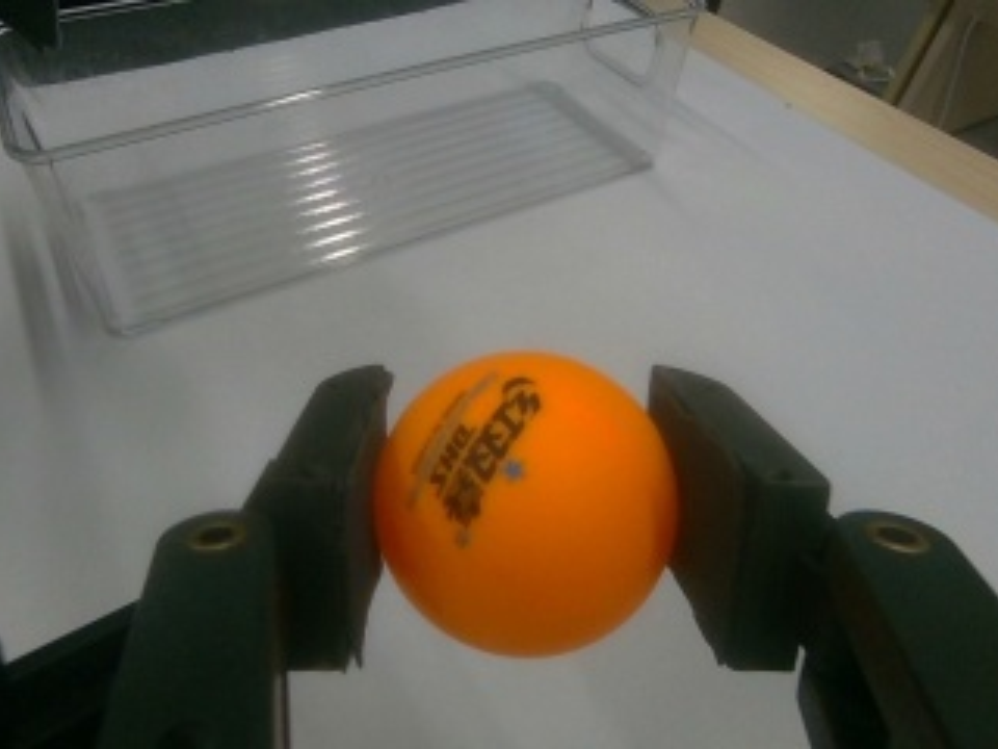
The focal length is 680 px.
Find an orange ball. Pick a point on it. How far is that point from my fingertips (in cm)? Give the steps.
Where the fingertips would meet: pixel (511, 413), depth ≈ 11.2 cm
Orange ball: pixel (525, 472), depth ≈ 7.5 cm
Forward = object depth - fingertip depth = 7.5 - 11.2 = -3.7 cm
Right of the fingertips ≈ -0.1 cm
Down from the fingertips ≈ 0.4 cm
Straight-line distance = sqrt(forward^2 + right^2 + down^2) = sqrt((-3.7)^2 + (-0.1)^2 + 0.4^2) = 3.7 cm
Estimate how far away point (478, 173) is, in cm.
28.0
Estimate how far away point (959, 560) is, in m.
0.06
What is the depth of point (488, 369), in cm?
8.5
